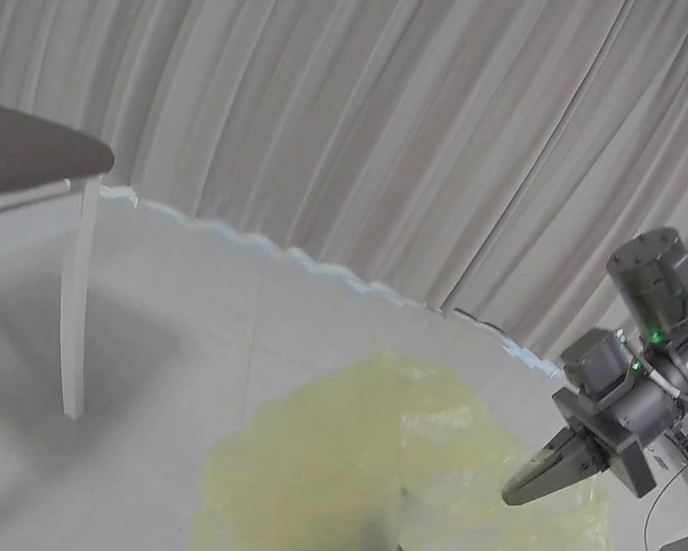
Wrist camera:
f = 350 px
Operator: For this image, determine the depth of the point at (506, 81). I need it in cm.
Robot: 133.3 centimeters
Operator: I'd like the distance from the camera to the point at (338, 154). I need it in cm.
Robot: 137.5 centimeters
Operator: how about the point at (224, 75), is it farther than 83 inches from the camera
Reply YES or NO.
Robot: NO
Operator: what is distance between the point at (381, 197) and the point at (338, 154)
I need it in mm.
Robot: 261 millimeters
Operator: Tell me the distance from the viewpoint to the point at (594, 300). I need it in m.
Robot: 1.727 meters
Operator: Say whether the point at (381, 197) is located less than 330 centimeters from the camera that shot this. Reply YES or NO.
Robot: YES
